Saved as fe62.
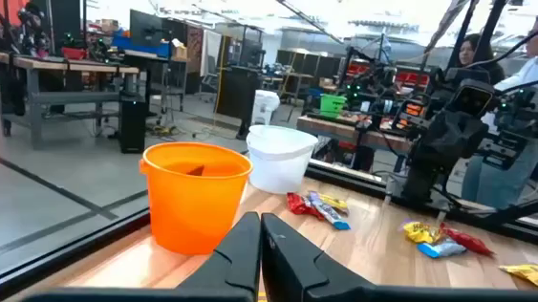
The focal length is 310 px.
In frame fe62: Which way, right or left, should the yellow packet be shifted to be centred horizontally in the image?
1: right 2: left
2
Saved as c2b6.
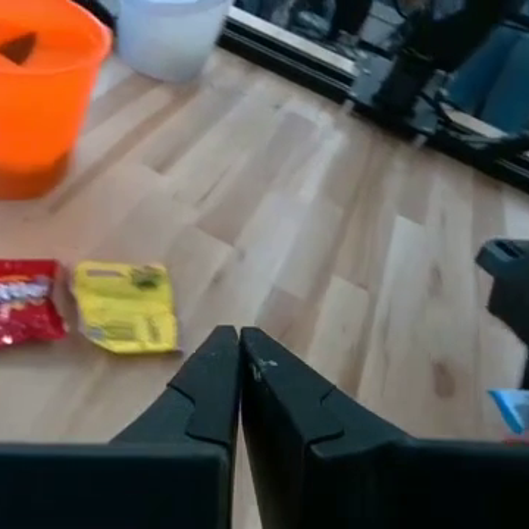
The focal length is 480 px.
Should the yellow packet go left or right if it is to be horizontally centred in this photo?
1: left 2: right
2
